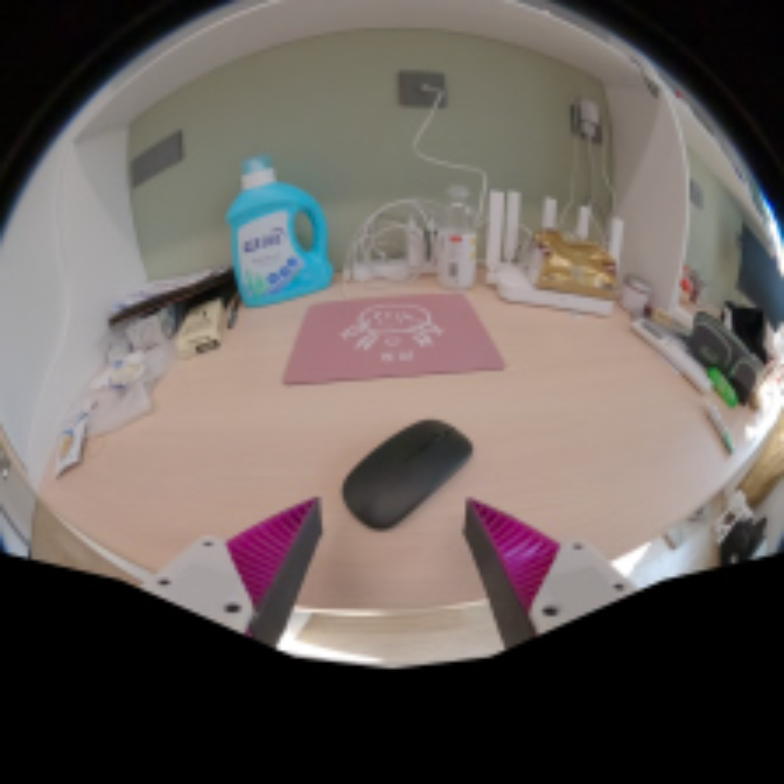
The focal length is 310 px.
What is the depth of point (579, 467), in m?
0.230
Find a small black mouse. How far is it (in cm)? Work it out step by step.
Position in the image: (397, 477)
Opposite edges: (385, 446), (428, 496)
Size in pixels = √((428 - 385)² + (496 - 446)²) = 66 px
Actual size ≈ 5.0 cm
Distance from the camera = focal length · actual size / size in pixels = 310 · 5.0 / 66 = 23.5 cm
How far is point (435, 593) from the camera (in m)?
0.167
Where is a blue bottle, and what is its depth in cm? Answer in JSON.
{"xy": [271, 264], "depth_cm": 46.3}
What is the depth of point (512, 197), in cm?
44.8
